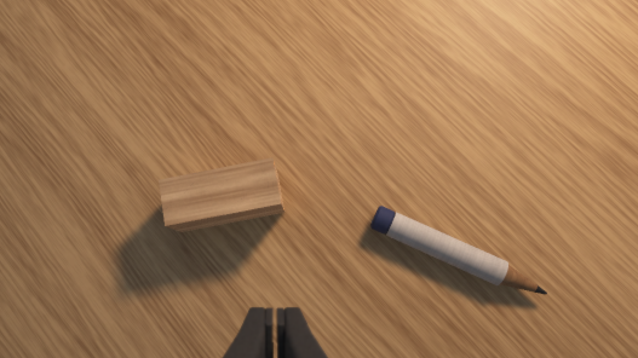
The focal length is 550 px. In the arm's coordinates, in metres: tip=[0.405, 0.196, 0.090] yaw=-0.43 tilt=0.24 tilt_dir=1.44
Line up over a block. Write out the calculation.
Block: at (222, 195)
Going straight down, the gripper lands at: (291, 313)
Gap right in the picture ≈ -0.031 m
Gap up in the picture ≈ 0.057 m
Picture right, in the arm's axes = (cos(yaw), sin(yaw)) = (cos(-0.43), sin(-0.43)) = (0.909, -0.417)
Picture up, in the arm's axes = (-sin(yaw), cos(yaw)) = (0.417, 0.909)
Move = gap right × picture right + gap up × picture up = -0.031 × (0.909, -0.417) + 0.057 × (0.417, 0.909) = (-0.004, 0.065) m
Target = tip + move = (0.405, 0.196) + (-0.004, 0.065) = (0.401, 0.261) m
Distance to move = √((-0.004)² + 0.065²) = 0.065 m
Lined up before the move (within 0.02 m)? 0.065 ≥ 0.02, so no
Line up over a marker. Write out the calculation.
Marker: at (450, 250)
Going straight down, the gripper lands at: (291, 313)
Gap right in the picture ≈ 0.079 m
Gap up in the picture ≈ 0.031 m
Picture right, in the arm's axes = (cos(yaw), sin(yaw)) = (cos(-0.43), sin(-0.43)) = (0.909, -0.417)
Picture up, in the arm's axes = (-sin(yaw), cos(yaw)) = (0.417, 0.909)
Move = gap right × picture right + gap up × picture up = 0.079 × (0.909, -0.417) + 0.031 × (0.417, 0.909) = (0.085, -0.005) m
Target = tip + move = (0.405, 0.196) + (0.085, -0.005) = (0.490, 0.191) m
Distance to move = √(0.085² + (-0.005)²) = 0.085 m
Lined up before the move (within 0.02 m)? 0.085 ≥ 0.02, so no
